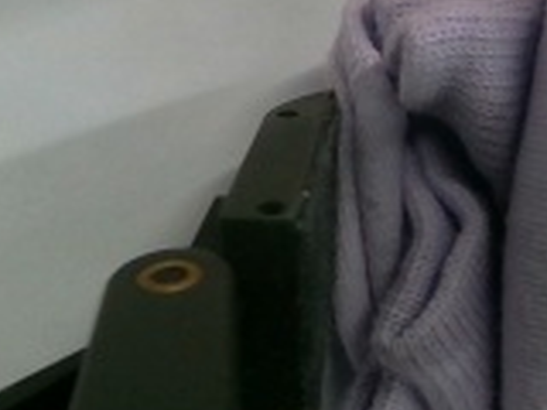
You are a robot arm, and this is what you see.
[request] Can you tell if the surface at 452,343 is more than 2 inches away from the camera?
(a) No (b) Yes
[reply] b
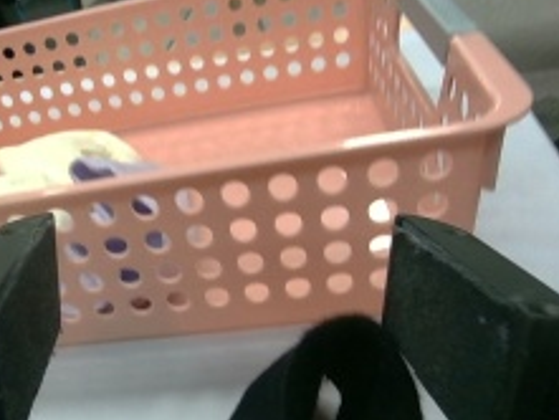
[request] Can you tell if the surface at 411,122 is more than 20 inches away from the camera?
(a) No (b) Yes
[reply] a
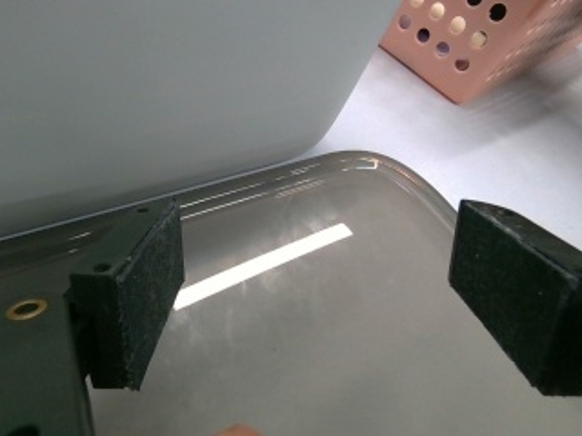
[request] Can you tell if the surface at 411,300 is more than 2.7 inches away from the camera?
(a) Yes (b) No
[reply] a
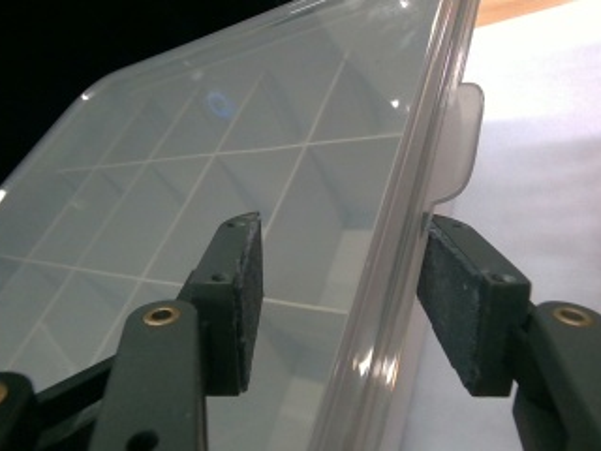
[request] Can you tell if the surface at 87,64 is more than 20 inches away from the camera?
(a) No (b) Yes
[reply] b
